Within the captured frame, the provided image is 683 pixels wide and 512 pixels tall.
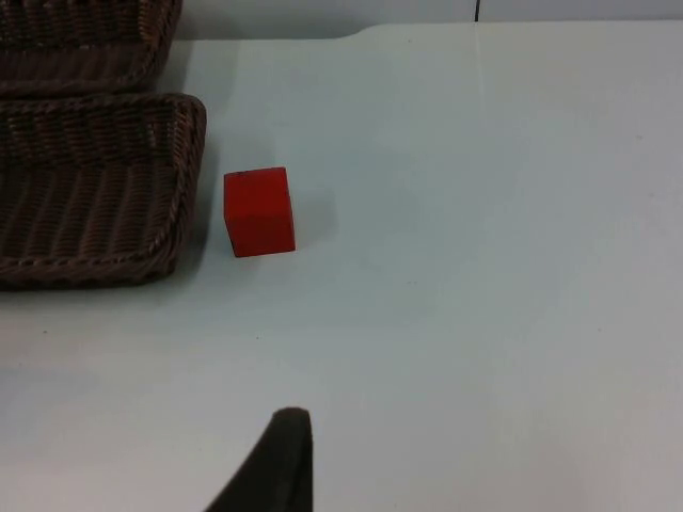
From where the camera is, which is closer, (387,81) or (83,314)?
(83,314)

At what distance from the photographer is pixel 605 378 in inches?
17.04

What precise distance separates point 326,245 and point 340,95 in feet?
0.66

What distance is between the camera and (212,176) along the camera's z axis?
22.94 inches

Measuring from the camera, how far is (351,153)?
59.1 cm

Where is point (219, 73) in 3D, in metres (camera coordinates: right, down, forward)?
(-0.127, -0.211, 0.685)

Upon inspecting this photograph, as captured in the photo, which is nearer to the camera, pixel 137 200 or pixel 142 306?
pixel 142 306

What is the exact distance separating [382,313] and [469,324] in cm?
6.2

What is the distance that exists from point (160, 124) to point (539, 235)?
12.90 inches

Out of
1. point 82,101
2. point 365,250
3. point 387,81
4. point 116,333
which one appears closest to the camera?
point 116,333

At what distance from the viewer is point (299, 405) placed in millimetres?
433

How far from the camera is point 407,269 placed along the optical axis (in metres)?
0.50

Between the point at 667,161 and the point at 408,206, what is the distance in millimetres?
227

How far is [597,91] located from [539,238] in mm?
207

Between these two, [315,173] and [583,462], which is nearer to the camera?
[583,462]

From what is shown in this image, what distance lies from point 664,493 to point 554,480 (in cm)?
6.2

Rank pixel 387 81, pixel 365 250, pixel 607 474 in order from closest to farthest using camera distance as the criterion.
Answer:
pixel 607 474
pixel 365 250
pixel 387 81

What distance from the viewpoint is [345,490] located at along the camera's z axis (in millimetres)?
395

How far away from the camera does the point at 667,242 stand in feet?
1.66

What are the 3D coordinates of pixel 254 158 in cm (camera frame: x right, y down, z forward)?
(-7.8, -10.6, 59.5)

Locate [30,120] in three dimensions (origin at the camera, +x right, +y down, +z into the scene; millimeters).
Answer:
(-264, -132, 560)

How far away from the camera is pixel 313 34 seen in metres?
0.75

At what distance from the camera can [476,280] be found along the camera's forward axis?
491 mm
